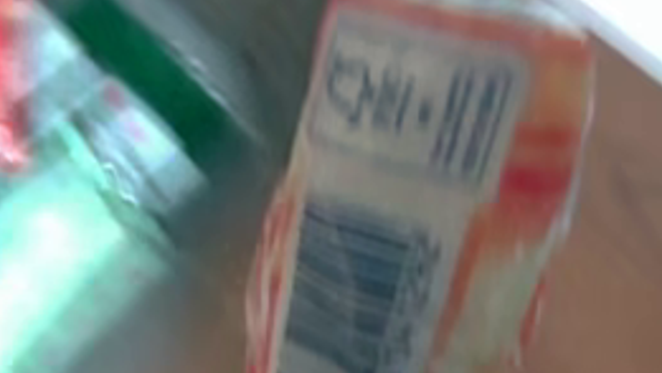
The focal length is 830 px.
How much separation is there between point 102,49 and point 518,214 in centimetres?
47.4

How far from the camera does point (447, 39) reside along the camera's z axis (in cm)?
7.5

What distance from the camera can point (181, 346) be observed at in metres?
0.485

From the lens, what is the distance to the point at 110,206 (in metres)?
0.492

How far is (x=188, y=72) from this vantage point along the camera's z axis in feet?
1.719

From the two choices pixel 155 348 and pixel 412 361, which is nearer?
pixel 412 361

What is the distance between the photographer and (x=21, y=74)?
494mm

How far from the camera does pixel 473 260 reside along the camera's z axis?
0.076m

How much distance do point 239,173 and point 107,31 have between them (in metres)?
0.122

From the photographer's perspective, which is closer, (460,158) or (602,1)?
(460,158)

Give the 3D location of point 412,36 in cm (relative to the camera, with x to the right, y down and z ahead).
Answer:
(0.7, -1.4, 7.6)

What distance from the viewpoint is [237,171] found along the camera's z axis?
0.518m

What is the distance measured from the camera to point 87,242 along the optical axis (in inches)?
18.97

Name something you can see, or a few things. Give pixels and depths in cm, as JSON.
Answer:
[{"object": "orange-and-white carton", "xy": [419, 199], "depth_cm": 7.6}]

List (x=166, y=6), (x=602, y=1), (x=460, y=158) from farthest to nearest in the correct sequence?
(x=602, y=1)
(x=166, y=6)
(x=460, y=158)

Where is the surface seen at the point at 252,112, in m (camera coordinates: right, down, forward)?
(-0.050, -0.047, 0.527)

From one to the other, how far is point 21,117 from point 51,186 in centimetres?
4.5

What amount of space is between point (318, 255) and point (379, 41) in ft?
0.069
